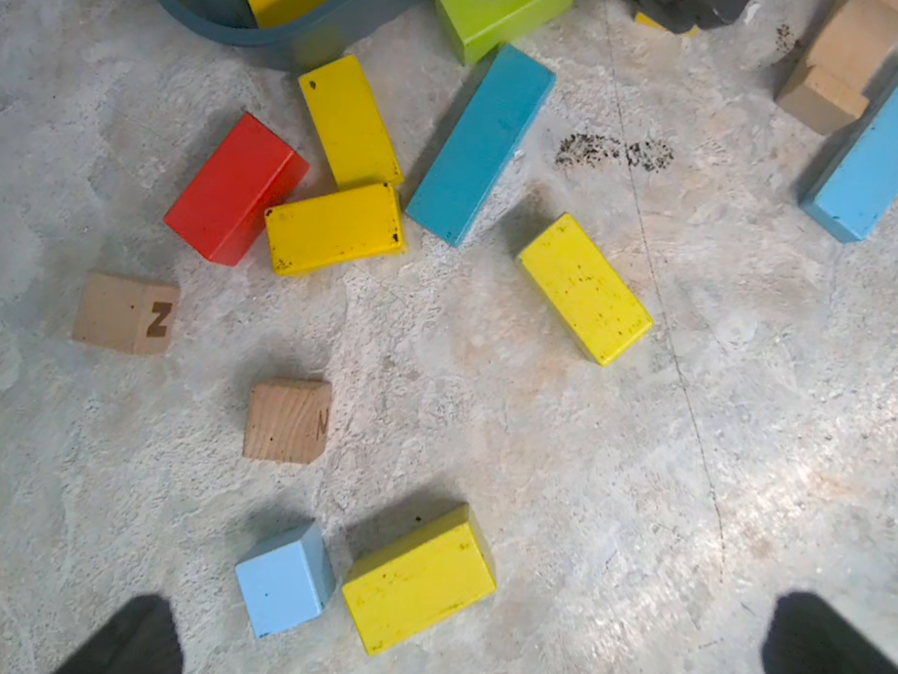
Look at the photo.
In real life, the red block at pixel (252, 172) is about 2.3 inches long.
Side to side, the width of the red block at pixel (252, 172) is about 1.3 inches.
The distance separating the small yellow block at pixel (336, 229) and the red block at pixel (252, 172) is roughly 1.7 inches.
